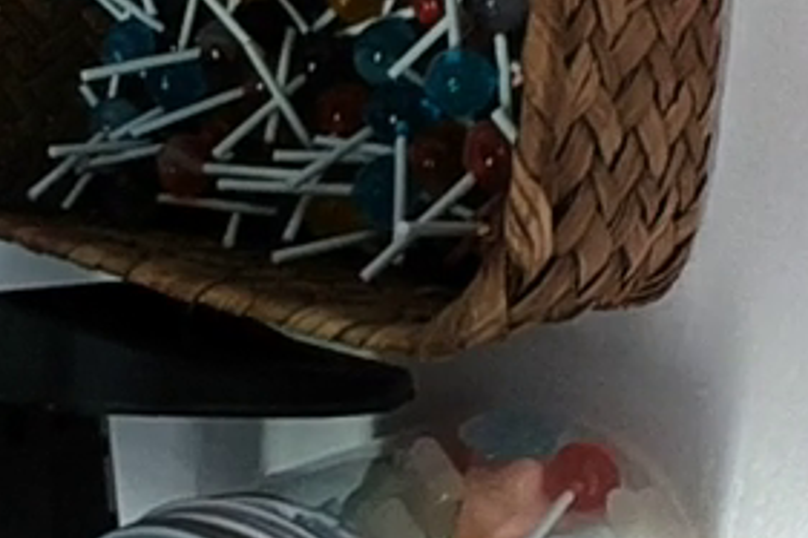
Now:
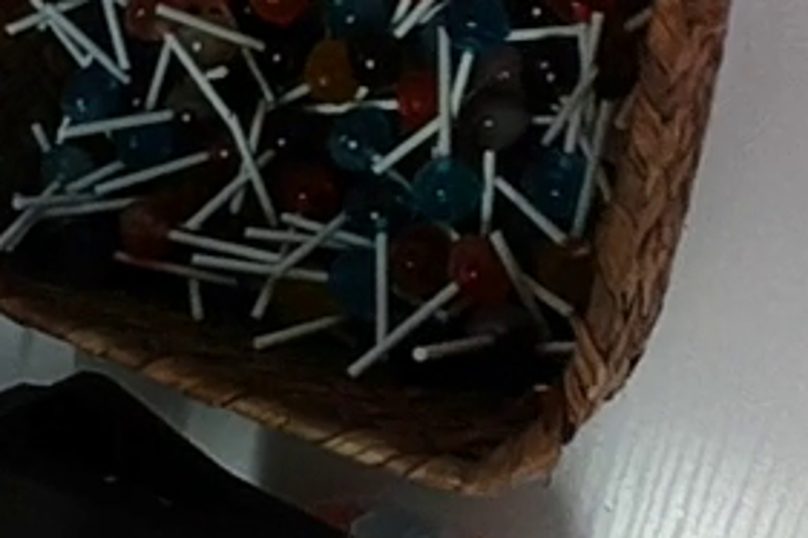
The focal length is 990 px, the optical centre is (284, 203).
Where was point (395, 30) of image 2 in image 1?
out of view
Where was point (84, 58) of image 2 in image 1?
[122, 14]
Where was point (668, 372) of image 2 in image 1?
[729, 256]
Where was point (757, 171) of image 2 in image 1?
[795, 18]
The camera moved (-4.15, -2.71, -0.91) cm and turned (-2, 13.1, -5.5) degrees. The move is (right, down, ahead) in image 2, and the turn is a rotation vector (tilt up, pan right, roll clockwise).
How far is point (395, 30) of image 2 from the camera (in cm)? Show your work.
In image 1: out of view, so can't triangulate
Depth by eye ≈ 21.9 cm
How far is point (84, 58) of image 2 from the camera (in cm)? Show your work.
In image 1: (122, 14)
Lens distortion: small
With the camera's turn undone = (122, 14) rotated by (2, -13.1, 5.5) degrees = (-103, -63)
Shift in x = -103 − 84 = -187 px
Pixels from centre = -103 − 284 = -387 px
Depth = (focal length × move right − pixels from centre × move ahead) ÷ shift = (990 × (-4.15) − (-387) × (-0.91)) ÷ (-187) = (-4108.5 − 352.17) ÷ (-187) = -4460.67 ÷ (-187) = 23.9 cm
